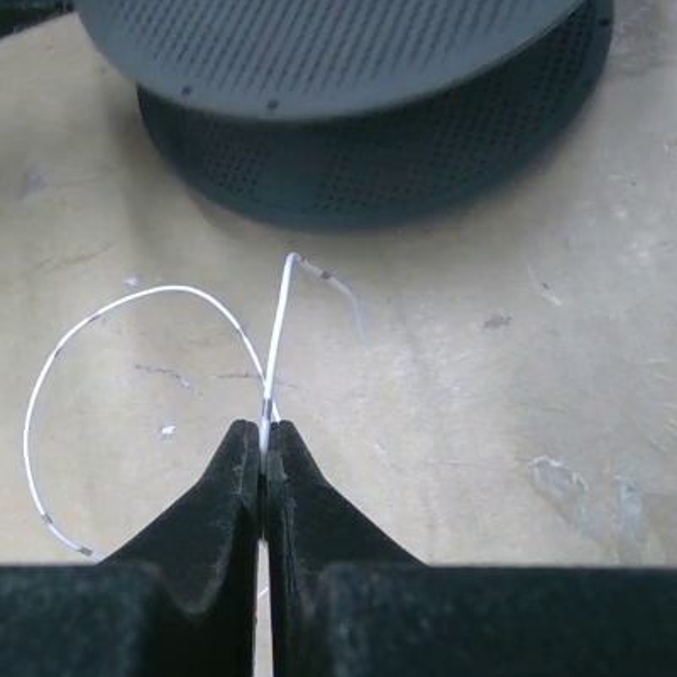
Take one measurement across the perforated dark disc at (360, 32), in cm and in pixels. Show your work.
Actual size ≈ 15.8 cm
Opposite edges: (88, 32), (547, 32)
Size in pixels = 547 - 88 = 459 px
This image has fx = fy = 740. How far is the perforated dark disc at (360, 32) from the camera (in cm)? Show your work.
Depth = focal length × actual size / size in pixels = 740 × 15.8 / 459 = 25.5 cm
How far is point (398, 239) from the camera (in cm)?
29.4
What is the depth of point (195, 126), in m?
0.323
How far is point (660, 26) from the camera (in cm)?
28.3
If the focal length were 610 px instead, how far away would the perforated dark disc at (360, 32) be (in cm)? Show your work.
Depth = focal length × actual size / size in pixels = 610 × 15.8 / 459 = 21.0 cm
